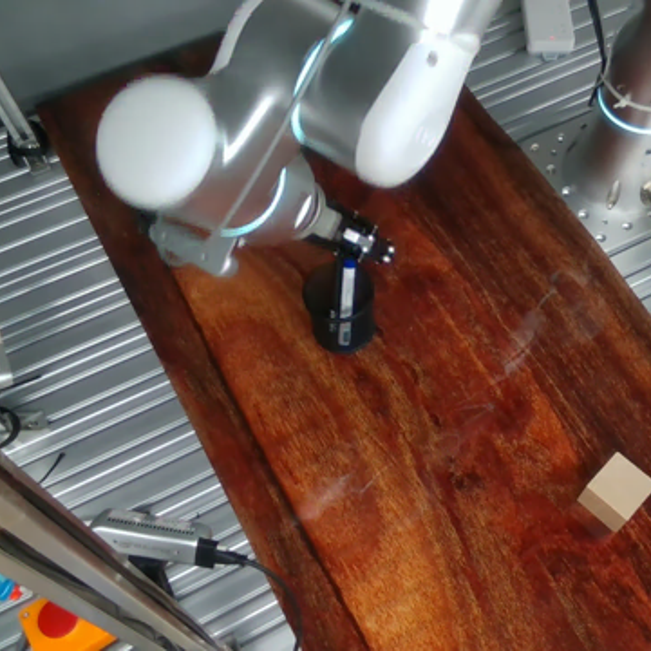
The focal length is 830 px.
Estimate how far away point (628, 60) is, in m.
1.007
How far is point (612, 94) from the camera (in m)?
1.065
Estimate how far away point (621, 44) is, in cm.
101.4
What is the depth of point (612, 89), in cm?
106.1
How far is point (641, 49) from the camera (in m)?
0.982
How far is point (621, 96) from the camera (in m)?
1.051
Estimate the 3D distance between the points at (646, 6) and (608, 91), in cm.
14.4
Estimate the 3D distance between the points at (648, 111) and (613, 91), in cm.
5.1
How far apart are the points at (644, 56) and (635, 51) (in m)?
0.014
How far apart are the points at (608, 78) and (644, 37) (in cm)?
9.9
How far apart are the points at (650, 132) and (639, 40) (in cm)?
13.6
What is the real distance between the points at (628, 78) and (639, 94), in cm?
2.4
